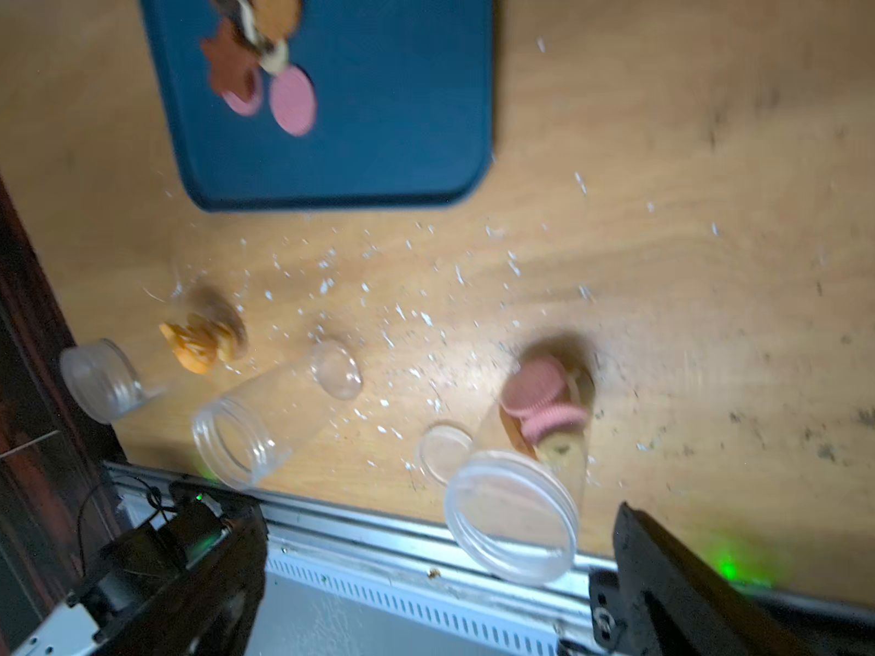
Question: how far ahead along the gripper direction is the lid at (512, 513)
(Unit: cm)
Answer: ~5cm

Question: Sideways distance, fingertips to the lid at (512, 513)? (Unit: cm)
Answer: 3cm right

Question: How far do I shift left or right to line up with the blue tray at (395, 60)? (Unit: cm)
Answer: 3cm left

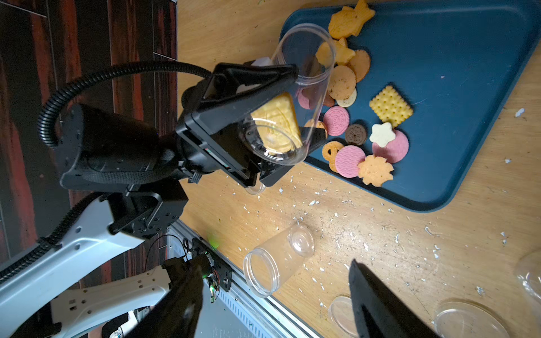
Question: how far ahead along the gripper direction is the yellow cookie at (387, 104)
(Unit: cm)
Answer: ~19cm

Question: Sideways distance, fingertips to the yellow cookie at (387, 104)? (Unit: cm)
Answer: 15cm right

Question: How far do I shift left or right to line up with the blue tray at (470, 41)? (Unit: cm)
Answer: 21cm right

